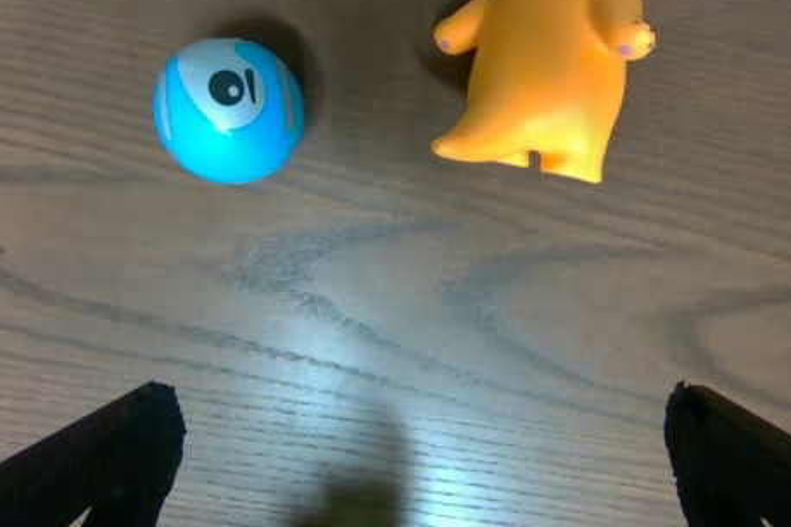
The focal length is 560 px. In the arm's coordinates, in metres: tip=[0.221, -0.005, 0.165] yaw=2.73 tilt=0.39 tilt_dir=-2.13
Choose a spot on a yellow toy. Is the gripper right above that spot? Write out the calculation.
Yellow toy: at (555, 28)
Going straight down, the gripper lands at: (393, 261)
Offset right in the image ≈ 0.057 m
Offset up in the image ≈ 0.096 m
Image right, in the arm's axes = (cos(yaw), sin(yaw)) = (cos(2.73), sin(2.73)) = (-0.916, 0.400)
Image up, in the arm's axes = (-sin(yaw), cos(yaw)) = (-0.400, -0.916)
Move = offset right * image right + offset up * image up = 0.057 * (-0.916, 0.400) + 0.096 * (-0.400, -0.916) = (-0.091, -0.065) m
Target = tip + move = (0.221, -0.005) + (-0.091, -0.065) = (0.130, -0.070) m
Distance to move = sqrt((-0.091)^2 + (-0.065)^2) = 0.112 m
Lined up (within 0.02 m)? 0.112 >= 0.02, so no
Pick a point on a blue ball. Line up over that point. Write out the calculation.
Blue ball: at (228, 95)
Going straight down, the gripper lands at: (393, 261)
Offset right in the image ≈ -0.062 m
Offset up in the image ≈ 0.069 m
Image right, in the arm's axes = (cos(yaw), sin(yaw)) = (cos(2.73), sin(2.73)) = (-0.916, 0.400)
Image up, in the arm's axes = (-sin(yaw), cos(yaw)) = (-0.400, -0.916)
Move = offset right * image right + offset up * image up = -0.062 * (-0.916, 0.400) + 0.069 * (-0.400, -0.916) = (0.029, -0.088) m
Target = tip + move = (0.221, -0.005) + (0.029, -0.088) = (0.250, -0.093) m
Distance to move = sqrt(0.029^2 + (-0.088)^2) = 0.093 m
Lined up to begin with (within 0.02 m)? 0.093 >= 0.02, so no
